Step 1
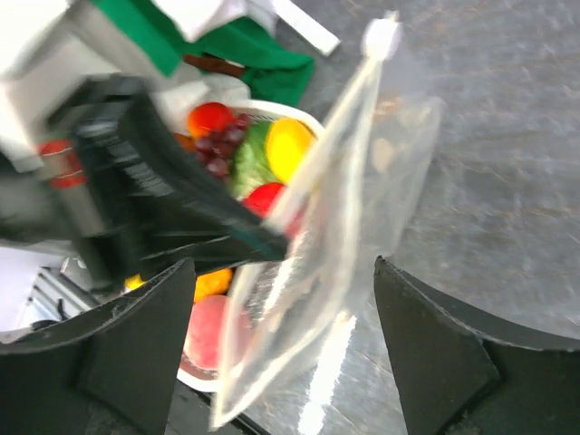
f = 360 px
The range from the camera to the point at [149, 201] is eighteen centimetres.
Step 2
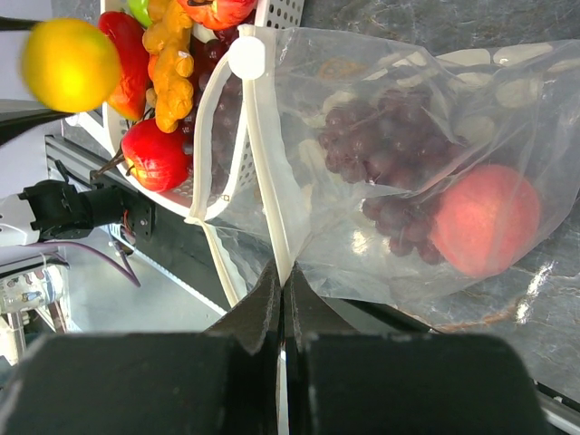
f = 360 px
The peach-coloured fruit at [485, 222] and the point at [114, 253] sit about sixty-five centimetres from each other.
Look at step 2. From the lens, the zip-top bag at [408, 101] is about twenty-nine centimetres away.
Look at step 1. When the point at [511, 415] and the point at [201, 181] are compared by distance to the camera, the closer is the point at [511, 415].
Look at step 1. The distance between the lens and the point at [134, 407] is nine centimetres.
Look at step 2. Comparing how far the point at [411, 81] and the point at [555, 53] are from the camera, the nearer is the point at [555, 53].
